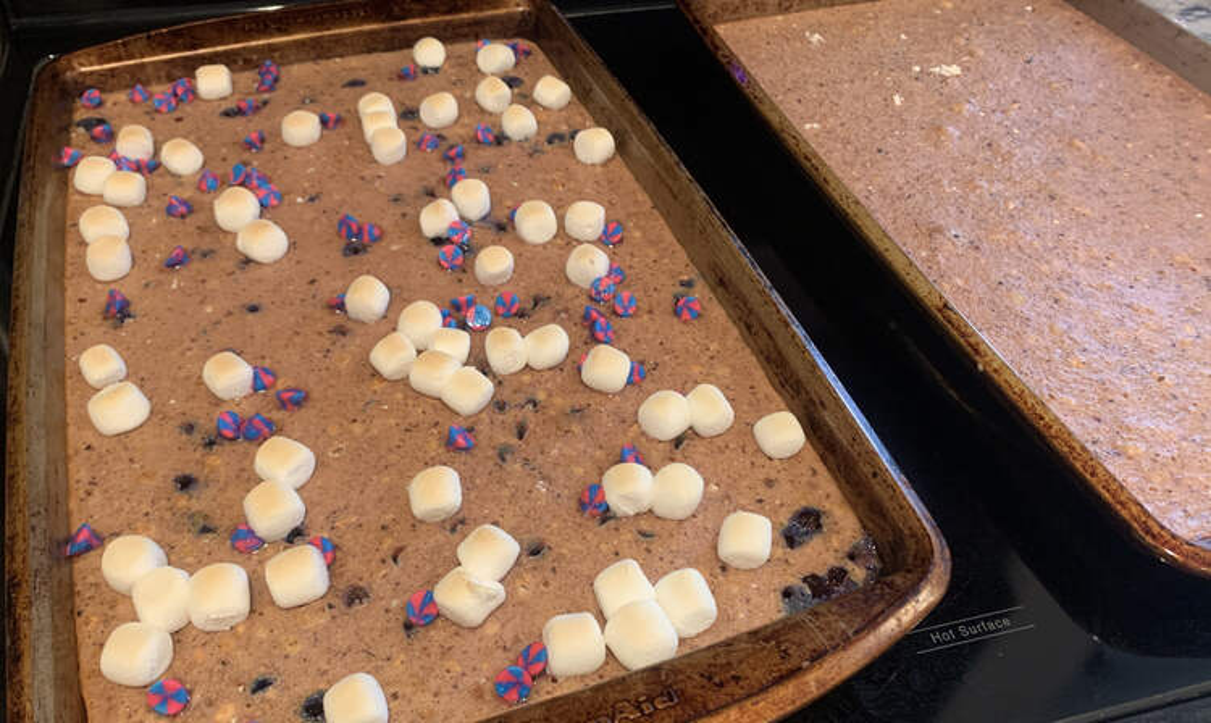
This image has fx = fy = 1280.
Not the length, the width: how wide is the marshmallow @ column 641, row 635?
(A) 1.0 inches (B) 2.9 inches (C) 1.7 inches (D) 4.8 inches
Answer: A
